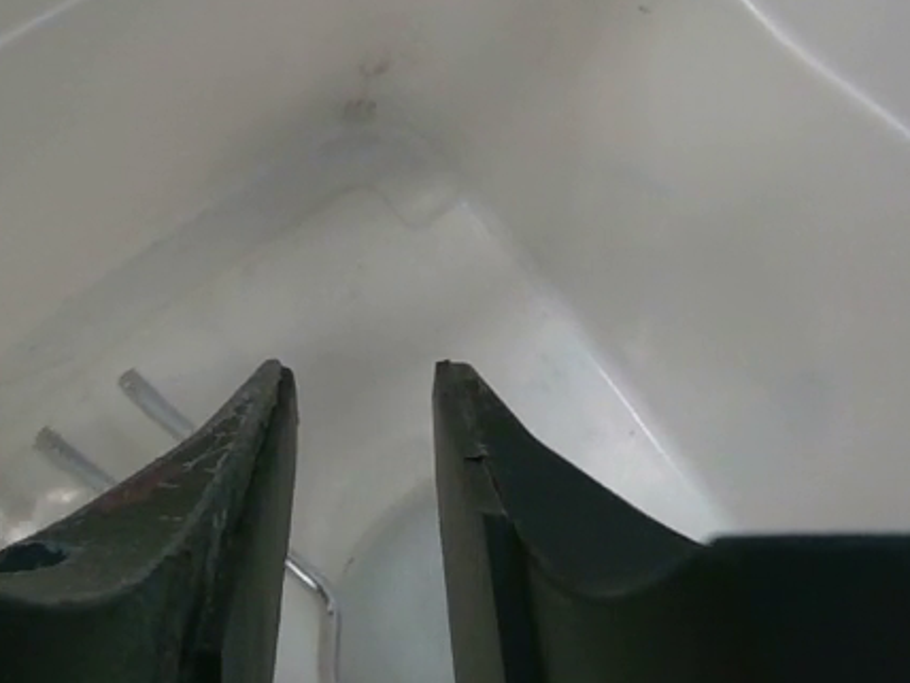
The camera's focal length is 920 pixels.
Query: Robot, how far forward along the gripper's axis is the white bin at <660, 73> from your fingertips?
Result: Approximately 6.8 centimeters.
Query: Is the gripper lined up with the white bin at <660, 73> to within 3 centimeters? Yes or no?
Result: No.
